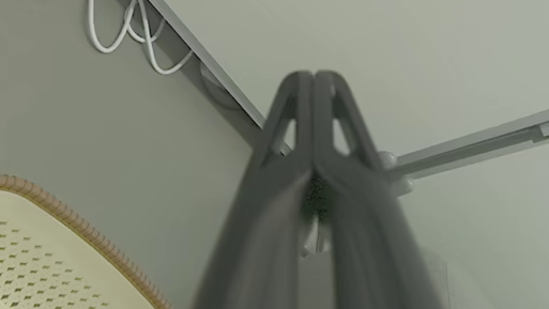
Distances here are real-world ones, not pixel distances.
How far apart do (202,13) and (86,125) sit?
0.231 meters

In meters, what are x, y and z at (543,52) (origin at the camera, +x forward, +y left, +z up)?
(0.735, -0.405, 0.148)

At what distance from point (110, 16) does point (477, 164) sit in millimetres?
670

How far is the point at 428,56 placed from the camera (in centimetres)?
77.3

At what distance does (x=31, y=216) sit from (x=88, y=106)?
28.7 cm

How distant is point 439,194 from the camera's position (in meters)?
1.007

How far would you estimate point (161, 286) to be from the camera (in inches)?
29.27

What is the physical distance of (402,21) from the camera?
735 millimetres

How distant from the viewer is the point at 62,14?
2.343ft

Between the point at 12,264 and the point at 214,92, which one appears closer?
the point at 12,264

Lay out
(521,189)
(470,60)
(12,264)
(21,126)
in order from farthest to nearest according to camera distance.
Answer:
(521,189) > (470,60) > (21,126) > (12,264)

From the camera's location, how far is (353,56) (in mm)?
795

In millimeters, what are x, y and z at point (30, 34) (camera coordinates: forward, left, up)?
(665, 304, 150)

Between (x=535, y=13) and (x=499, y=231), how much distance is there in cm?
51.6

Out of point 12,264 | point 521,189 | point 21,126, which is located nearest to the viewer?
point 12,264

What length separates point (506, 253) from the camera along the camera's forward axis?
1108 mm

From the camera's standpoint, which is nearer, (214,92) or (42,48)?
(42,48)

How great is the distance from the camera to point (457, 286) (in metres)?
0.700

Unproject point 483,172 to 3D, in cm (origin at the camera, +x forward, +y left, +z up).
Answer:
(94.6, -38.3, -3.5)

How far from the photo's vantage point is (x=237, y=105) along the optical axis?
1007 mm

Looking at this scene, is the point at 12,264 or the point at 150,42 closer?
the point at 12,264

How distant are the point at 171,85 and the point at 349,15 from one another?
0.316m

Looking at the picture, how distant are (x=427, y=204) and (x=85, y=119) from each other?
2.149 ft
